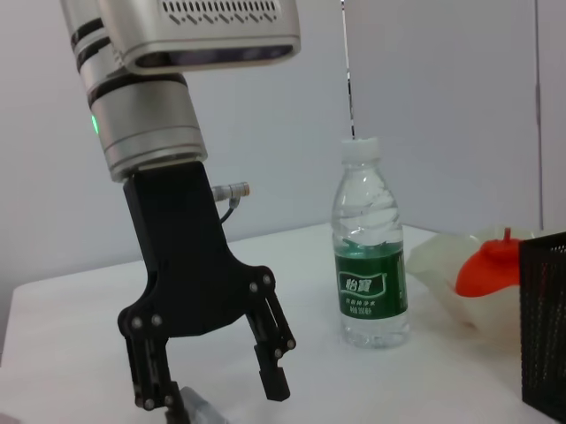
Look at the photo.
Measure how far the bottle @ (370, 253) and the point at (60, 389) are from each other. Use inches. Return JSON.
Answer:
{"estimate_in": 10.9}
From where this photo was taken, how far away is the bottle @ (370, 253), in inches? Return JSON.
Answer:
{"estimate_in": 17.1}
What depth would a depth sensor at the camera report for the point at (60, 389), in inches? Return JSON.
Answer:
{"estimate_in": 17.5}
From where this photo was taken, how far away is the point at (76, 233), in inches? Return JSON.
Answer:
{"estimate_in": 32.9}
I want to know how far the point at (146, 404) is from the camera. Use inches. Return JSON.
Answer:
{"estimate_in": 10.9}
